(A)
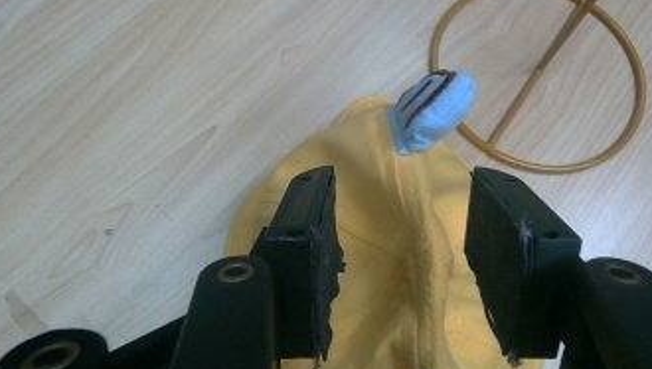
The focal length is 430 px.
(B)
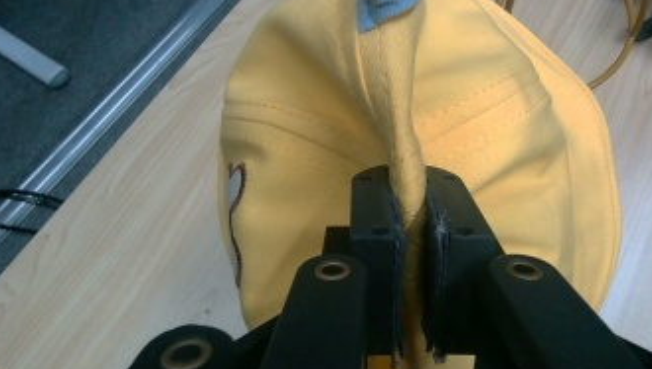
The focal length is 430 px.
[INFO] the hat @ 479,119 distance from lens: 13.1 cm.
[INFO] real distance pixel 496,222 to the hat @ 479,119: 3.3 cm.
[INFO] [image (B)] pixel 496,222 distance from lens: 12.7 cm.
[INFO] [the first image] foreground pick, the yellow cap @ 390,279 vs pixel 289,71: The yellow cap @ 390,279.
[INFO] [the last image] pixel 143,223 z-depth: 44.8 cm.
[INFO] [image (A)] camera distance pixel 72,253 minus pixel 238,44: -4.2 cm.
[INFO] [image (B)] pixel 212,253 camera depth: 42.6 cm.
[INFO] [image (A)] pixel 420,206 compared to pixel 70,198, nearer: Pixel 420,206.
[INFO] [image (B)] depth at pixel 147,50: 134.7 cm.
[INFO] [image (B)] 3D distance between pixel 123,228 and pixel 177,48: 102.4 cm.
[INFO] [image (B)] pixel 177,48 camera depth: 133.5 cm.
